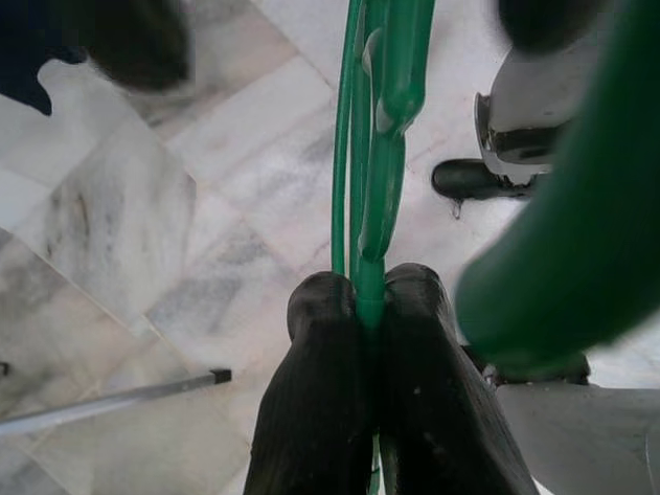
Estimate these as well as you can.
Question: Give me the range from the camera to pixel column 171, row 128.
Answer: 77.0 centimetres

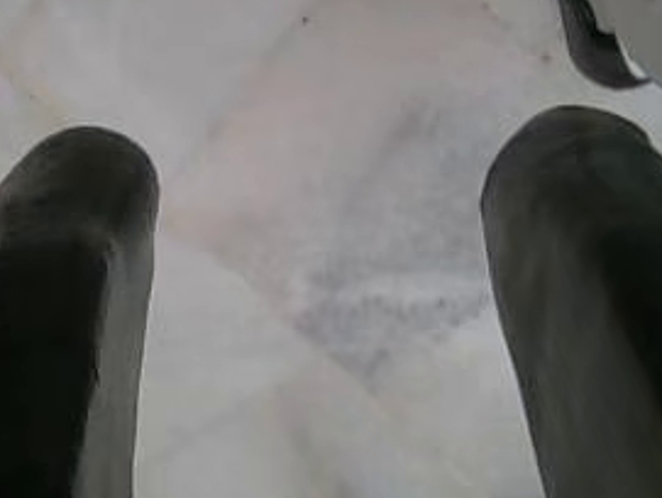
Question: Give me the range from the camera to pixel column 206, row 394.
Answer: 70.1 centimetres

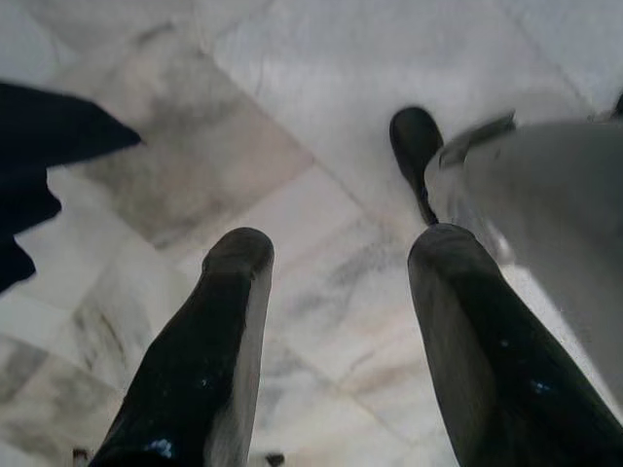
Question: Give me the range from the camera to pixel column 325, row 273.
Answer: 64.1 centimetres

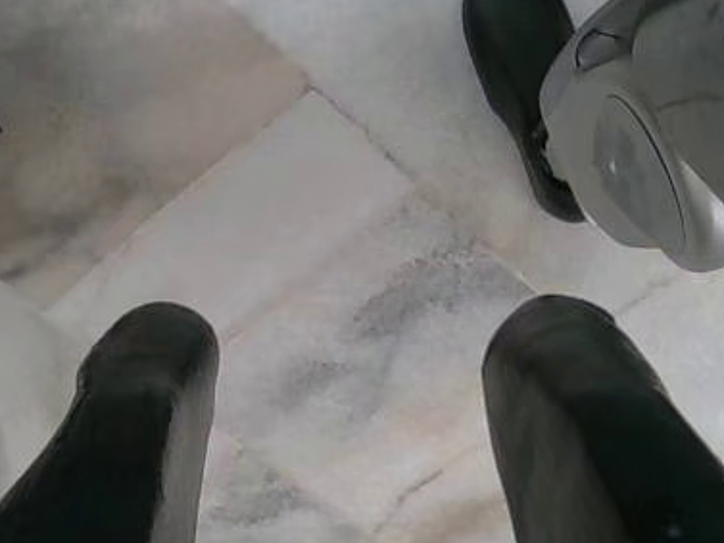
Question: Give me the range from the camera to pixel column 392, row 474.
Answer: 68.2 centimetres

